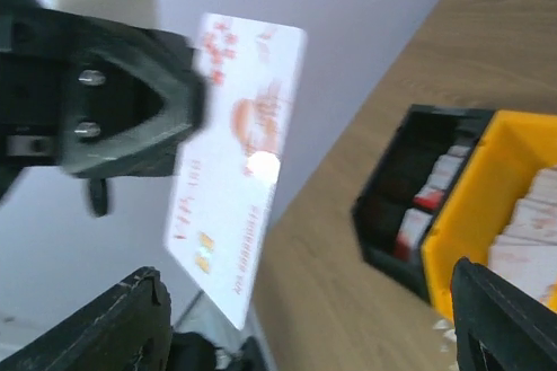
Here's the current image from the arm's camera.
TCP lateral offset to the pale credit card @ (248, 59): Left 1.8 cm.
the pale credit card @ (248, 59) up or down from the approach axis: Up.
